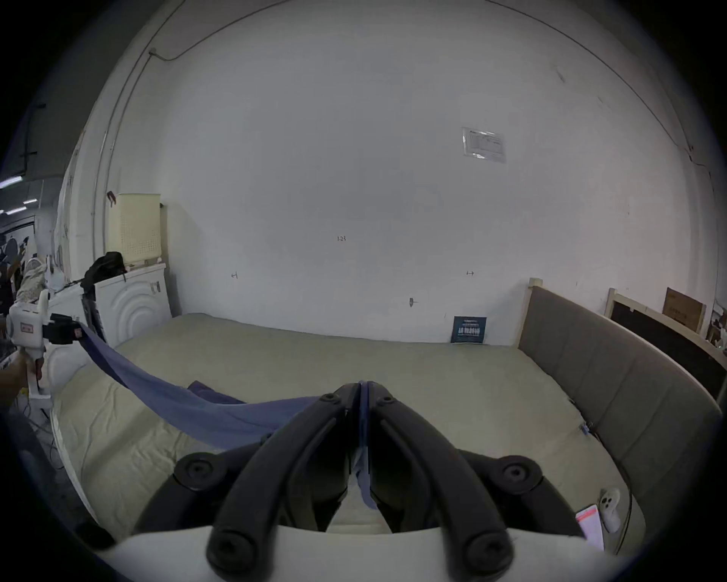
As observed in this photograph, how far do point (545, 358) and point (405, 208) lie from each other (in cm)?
87.5

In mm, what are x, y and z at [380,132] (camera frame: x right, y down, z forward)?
(77, -732, 818)

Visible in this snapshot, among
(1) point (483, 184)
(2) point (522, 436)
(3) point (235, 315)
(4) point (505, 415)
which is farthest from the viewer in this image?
(3) point (235, 315)

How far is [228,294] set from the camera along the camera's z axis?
1.124m

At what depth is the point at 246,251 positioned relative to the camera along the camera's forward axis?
1.040 meters

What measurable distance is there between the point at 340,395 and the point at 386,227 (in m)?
0.906

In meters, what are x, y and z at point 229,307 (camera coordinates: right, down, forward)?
(-0.816, 0.096, 1.144)

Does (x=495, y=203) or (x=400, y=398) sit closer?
(x=400, y=398)

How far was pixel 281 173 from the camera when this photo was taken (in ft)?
3.007

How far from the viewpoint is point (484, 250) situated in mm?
895

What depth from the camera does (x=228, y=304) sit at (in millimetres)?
1141

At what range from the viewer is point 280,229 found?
3.242 ft

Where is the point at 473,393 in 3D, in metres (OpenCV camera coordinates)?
(0.354, 0.330, 0.589)

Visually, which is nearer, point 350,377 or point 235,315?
point 350,377

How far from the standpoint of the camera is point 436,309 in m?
0.993

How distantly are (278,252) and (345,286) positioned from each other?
386mm

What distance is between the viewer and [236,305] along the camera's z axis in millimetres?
1131

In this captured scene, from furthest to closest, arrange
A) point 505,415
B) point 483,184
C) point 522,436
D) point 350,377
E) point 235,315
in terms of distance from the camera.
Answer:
point 235,315 > point 483,184 > point 350,377 > point 505,415 > point 522,436

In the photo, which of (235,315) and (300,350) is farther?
(235,315)

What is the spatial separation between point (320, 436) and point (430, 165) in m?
1.036

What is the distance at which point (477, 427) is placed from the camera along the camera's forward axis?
452 millimetres

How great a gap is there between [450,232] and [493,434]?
2.637 ft

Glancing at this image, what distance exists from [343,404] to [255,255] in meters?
1.134
